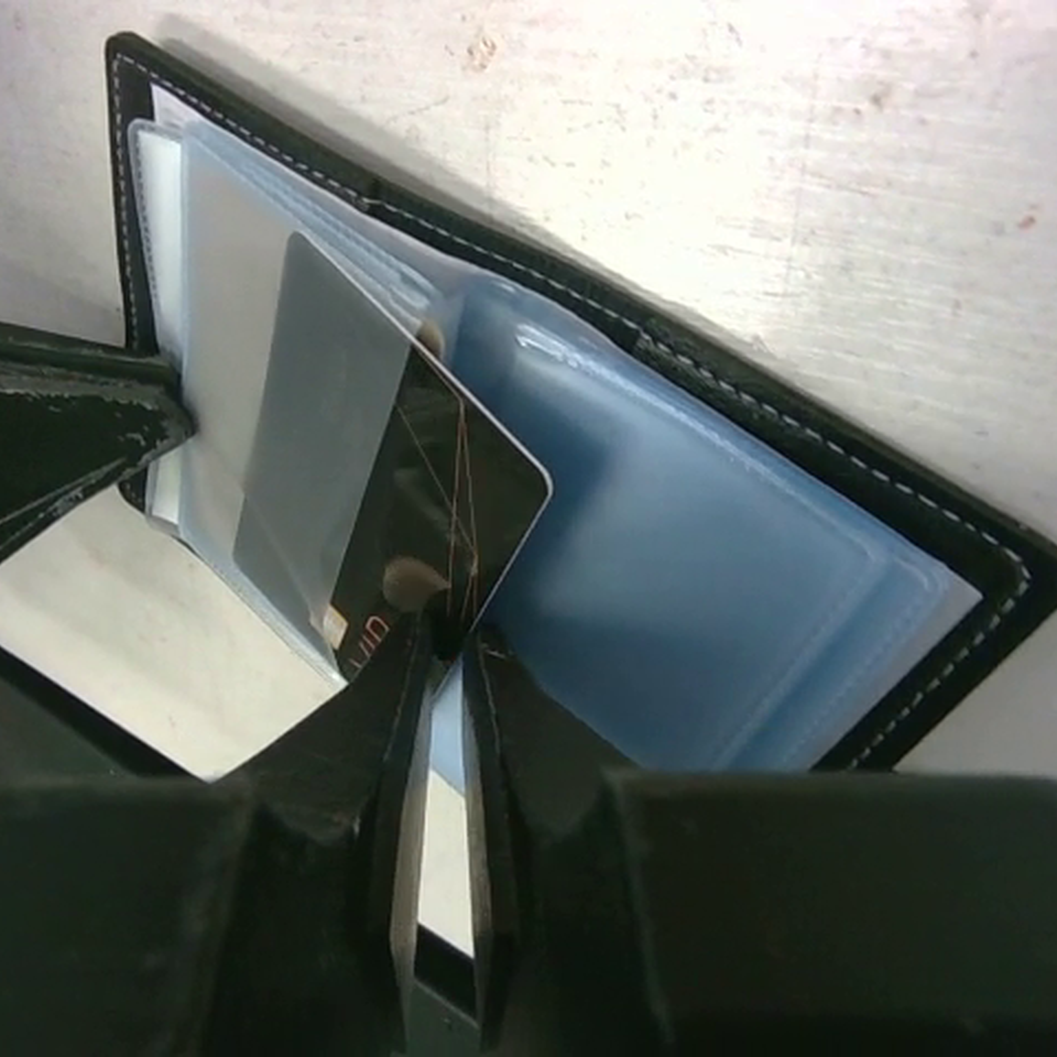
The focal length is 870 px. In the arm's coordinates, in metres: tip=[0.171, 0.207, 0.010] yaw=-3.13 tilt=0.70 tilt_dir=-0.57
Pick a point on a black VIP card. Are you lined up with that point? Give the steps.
Black VIP card: at (397, 500)
Spot straight below the gripper: (479, 607)
Offset right in the picture: about -0.006 m
Offset up in the picture: about 0.026 m
Picture right, in the arm's axes = (cos(yaw), sin(yaw)) = (cos(-3.13), sin(-3.13)) = (-1.000, -0.012)
Picture up, in the arm's axes = (-sin(yaw), cos(yaw)) = (0.012, -1.000)
Move = offset right * picture right + offset up * picture up = -0.006 * (-1.000, -0.012) + 0.026 * (0.012, -1.000) = (0.006, -0.026) m
Goal = tip + move = (0.171, 0.207) + (0.006, -0.026) = (0.177, 0.181) m
Distance to move = sqrt(0.006^2 + (-0.026)^2) = 0.027 m
Lined up (within 0.02 m)? 0.027 >= 0.02, so no
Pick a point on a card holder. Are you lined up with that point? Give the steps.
Card holder: at (745, 589)
Spot straight below the gripper: (479, 607)
Offset right in the picture: about 0.047 m
Offset up in the picture: about 0.028 m
Picture right, in the arm's axes = (cos(yaw), sin(yaw)) = (cos(-3.13), sin(-3.13)) = (-1.000, -0.012)
Picture up, in the arm's axes = (-sin(yaw), cos(yaw)) = (0.012, -1.000)
Move = offset right * picture right + offset up * picture up = 0.047 * (-1.000, -0.012) + 0.028 * (0.012, -1.000) = (-0.047, -0.029) m
Goal = tip + move = (0.171, 0.207) + (-0.047, -0.029) = (0.124, 0.178) m
Distance to move = sqrt((-0.047)^2 + (-0.029)^2) = 0.055 m
Lined up (within 0.02 m)? 0.055 >= 0.02, so no
